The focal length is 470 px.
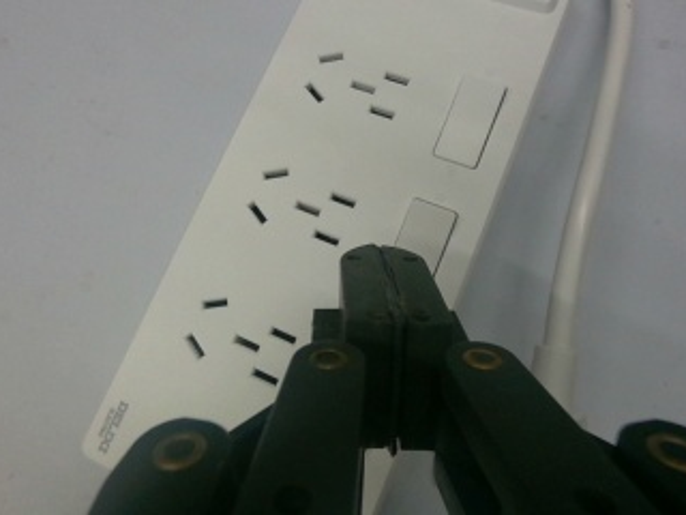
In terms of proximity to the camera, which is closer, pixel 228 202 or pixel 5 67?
pixel 228 202

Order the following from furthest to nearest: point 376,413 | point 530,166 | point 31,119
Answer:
point 31,119
point 530,166
point 376,413

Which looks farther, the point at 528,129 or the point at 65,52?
the point at 65,52

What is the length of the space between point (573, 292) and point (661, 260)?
1.95 inches

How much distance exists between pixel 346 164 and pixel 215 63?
3.40 inches

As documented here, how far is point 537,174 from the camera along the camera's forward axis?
162 mm

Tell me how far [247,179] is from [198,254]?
0.092 feet

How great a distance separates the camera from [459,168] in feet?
0.458

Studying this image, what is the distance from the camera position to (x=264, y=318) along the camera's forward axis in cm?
13.7

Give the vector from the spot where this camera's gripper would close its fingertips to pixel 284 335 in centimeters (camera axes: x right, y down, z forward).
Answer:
(-2.5, 1.6, 2.2)

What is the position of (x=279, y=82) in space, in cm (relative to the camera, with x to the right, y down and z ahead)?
(-2.1, -5.8, 15.4)

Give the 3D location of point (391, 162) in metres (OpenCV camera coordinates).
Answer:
(0.015, -0.029, 0.143)

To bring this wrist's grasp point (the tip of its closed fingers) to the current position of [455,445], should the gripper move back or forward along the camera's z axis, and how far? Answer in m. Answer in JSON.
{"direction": "back", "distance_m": 0.043}

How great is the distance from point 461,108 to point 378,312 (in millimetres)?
91

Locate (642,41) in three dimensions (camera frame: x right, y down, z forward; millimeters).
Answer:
(108, -78, 169)

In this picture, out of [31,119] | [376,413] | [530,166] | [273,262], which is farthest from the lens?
[31,119]

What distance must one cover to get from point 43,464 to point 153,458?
0.141 metres

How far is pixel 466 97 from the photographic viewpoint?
145 millimetres

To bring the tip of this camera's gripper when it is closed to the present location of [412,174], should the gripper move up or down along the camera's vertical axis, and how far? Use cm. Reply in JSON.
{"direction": "up", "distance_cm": 3.1}

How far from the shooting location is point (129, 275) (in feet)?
0.565

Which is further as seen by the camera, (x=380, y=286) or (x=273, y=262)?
(x=273, y=262)

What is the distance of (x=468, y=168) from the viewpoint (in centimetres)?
13.9

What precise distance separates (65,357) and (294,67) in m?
0.132

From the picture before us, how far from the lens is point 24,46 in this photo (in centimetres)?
20.6

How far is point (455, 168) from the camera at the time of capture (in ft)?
0.459

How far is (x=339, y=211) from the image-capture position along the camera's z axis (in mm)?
141

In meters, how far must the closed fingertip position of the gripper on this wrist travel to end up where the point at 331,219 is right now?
0.036
